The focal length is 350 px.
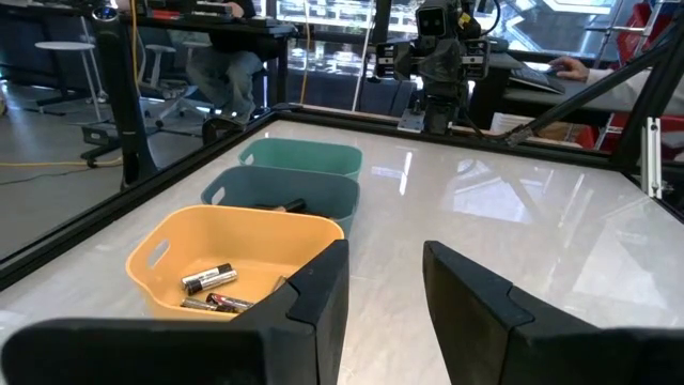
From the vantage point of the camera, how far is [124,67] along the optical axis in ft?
6.373

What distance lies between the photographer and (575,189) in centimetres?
57.6

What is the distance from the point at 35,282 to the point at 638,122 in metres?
0.908

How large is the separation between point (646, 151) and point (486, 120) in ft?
1.610

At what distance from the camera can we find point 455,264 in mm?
84

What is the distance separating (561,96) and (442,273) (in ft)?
3.904

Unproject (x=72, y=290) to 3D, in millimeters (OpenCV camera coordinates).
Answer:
(-242, 84, 303)

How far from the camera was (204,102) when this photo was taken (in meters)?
3.582

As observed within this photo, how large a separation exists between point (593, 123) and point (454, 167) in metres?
0.625

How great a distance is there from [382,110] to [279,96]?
1551mm

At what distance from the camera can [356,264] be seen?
366 millimetres

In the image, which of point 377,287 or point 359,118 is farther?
point 359,118

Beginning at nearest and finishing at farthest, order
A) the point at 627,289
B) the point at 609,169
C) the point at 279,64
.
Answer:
the point at 627,289, the point at 609,169, the point at 279,64

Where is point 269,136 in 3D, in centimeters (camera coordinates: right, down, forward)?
(-15.0, -11.8, 68.8)

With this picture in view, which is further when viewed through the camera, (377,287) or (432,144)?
(432,144)

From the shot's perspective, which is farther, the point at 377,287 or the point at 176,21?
the point at 176,21

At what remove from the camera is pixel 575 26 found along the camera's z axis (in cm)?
278.8

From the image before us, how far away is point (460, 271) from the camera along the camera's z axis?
8.0cm

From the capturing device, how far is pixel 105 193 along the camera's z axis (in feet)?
7.097

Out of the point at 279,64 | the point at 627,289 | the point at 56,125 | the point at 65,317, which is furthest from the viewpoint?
the point at 56,125

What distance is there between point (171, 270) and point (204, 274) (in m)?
0.028

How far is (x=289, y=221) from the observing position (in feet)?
1.068

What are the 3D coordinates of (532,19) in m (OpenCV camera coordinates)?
(1.593, -1.493, 2.911)
